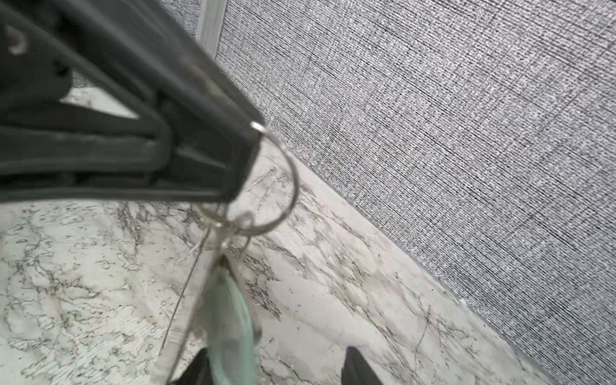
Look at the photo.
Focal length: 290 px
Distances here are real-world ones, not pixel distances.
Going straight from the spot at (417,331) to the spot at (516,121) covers 35.1 cm.
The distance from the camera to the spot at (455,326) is 51.1 cm.
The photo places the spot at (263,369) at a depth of 31.6 cm.
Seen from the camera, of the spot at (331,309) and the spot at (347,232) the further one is the spot at (347,232).
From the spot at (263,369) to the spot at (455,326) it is 36.1 cm.
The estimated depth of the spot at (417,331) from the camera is 46.4 cm.
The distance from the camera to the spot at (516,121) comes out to 49.3 cm.
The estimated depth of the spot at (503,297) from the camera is 56.7 cm.
